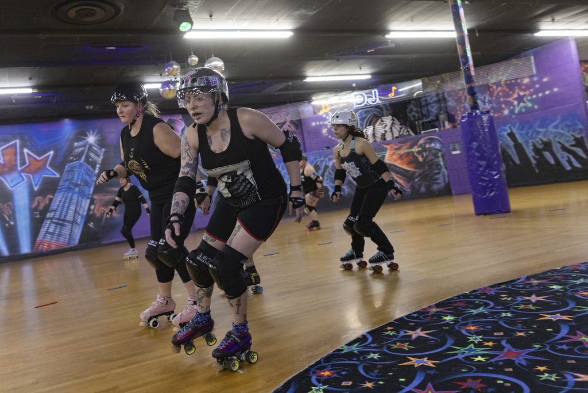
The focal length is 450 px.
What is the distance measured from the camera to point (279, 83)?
43.9ft

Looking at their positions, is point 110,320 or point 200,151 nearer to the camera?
point 200,151

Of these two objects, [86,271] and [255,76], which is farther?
[255,76]

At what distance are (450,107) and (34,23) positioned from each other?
1249 centimetres

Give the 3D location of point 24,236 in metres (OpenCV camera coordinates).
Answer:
(-7.21, 1.08, 12.03)

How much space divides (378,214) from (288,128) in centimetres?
578

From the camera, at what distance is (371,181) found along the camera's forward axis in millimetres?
4371

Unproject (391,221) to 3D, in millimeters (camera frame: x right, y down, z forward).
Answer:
(1923, 496, 8812)

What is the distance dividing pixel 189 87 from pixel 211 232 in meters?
0.74

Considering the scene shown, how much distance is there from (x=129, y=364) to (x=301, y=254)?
369 centimetres

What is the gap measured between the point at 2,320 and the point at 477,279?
4177 millimetres

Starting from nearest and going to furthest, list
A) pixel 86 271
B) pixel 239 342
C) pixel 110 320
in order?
pixel 239 342 → pixel 110 320 → pixel 86 271

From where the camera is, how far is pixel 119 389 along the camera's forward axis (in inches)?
84.7

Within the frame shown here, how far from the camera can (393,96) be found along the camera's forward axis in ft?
48.6

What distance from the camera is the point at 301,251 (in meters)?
6.39

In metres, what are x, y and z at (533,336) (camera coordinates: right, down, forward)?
(1.09, 0.64, 2.04)

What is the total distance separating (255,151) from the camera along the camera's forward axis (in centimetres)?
227

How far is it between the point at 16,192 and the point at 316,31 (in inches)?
353

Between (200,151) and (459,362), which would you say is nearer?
(459,362)

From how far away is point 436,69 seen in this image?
593 inches

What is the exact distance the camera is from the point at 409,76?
15086 mm

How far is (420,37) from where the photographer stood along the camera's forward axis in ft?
36.3

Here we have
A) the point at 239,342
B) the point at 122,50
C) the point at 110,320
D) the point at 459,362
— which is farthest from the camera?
the point at 122,50
